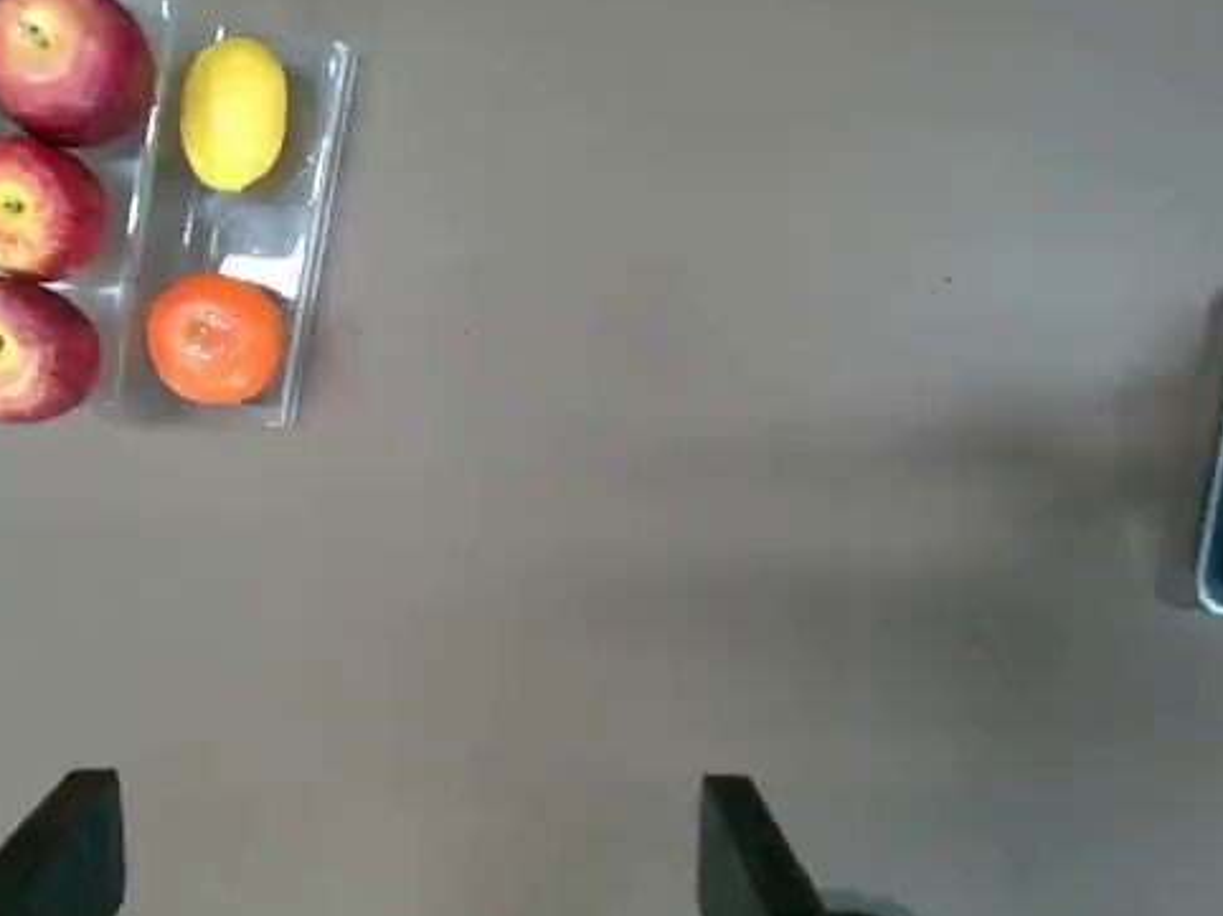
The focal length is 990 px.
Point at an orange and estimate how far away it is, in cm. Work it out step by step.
Location: (214, 323)
Edges: (148, 337), (282, 337)
Span in the image = 282 - 148 = 134 px
Actual span ≈ 7.4 cm
Depth = focal length × actual span / span in the image = 990 × 7.4 / 134 = 54.7 cm
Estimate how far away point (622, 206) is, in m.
0.608
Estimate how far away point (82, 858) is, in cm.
12.7
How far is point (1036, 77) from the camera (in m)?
0.590
